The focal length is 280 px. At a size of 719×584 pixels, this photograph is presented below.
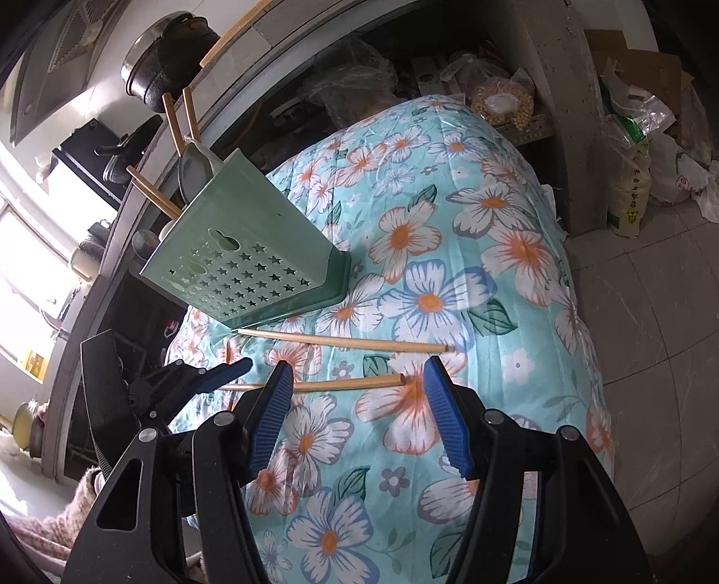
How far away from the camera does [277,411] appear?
9.6 cm

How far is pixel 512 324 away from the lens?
0.430 ft

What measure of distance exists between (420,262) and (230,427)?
0.157 m

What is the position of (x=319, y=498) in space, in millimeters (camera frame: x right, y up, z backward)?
(-24, -131, -142)

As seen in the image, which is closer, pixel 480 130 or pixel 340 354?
pixel 340 354

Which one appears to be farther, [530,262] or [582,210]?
[582,210]

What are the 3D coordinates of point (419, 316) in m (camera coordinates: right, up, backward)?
(0.040, -0.012, -0.170)

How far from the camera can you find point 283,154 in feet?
2.583

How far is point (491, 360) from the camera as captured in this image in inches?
5.17

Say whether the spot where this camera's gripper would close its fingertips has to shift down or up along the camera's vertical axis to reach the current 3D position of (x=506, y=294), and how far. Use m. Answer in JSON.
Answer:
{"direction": "up", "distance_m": 0.037}

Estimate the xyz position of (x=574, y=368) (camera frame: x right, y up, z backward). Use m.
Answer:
(0.114, -0.038, -0.108)

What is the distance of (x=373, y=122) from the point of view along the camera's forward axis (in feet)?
1.133

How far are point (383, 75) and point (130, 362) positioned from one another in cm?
163.1

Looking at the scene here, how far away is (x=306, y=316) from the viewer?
0.241 metres

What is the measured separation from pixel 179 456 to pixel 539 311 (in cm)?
17.4

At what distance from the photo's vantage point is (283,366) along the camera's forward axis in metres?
0.112

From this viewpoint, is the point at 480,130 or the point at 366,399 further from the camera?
the point at 480,130

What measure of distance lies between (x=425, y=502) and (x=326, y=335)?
14.4 centimetres

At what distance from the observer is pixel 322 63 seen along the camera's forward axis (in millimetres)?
428

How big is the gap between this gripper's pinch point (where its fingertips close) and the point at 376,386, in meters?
0.044

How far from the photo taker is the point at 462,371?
14.0 centimetres

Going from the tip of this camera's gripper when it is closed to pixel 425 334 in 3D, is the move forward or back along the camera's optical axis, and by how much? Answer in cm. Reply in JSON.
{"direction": "forward", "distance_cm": 3.5}

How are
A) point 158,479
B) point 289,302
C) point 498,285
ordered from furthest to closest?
1. point 289,302
2. point 498,285
3. point 158,479

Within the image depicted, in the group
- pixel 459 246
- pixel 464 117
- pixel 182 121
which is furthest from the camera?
pixel 182 121

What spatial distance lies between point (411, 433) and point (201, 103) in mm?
549

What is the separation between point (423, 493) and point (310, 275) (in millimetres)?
172

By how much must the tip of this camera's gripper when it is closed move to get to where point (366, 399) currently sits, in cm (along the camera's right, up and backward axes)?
(0.5, -2.8, -3.7)
